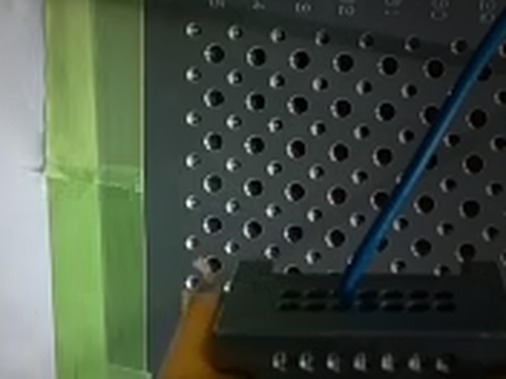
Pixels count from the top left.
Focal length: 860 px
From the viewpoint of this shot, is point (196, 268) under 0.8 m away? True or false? True
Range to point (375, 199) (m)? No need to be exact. 0.39 m
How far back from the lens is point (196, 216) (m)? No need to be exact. 0.41 m
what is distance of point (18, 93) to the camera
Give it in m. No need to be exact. 0.43 m
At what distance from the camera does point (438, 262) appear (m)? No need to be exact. 0.38 m
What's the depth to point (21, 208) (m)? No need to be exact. 0.45 m
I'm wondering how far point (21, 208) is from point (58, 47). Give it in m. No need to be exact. 0.08 m
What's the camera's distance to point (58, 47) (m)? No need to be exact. 0.42 m
